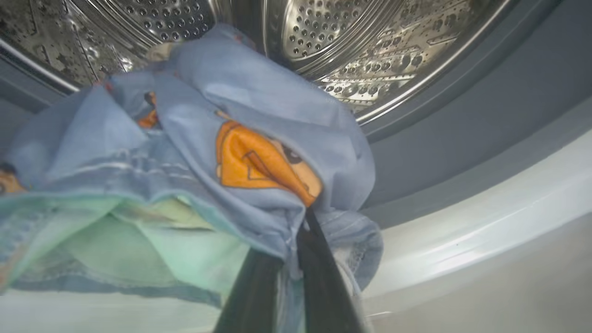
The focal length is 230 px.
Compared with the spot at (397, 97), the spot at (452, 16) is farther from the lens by 7.6 centimetres.
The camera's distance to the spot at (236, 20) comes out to 33.9 centimetres.
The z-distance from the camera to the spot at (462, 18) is 23.9 centimetres.
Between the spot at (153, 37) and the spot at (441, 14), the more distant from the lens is the spot at (153, 37).
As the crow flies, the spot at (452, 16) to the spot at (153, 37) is 40.4 centimetres.
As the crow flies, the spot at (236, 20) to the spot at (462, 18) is 30.3 centimetres.
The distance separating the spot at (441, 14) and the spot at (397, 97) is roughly 19.3 centimetres.
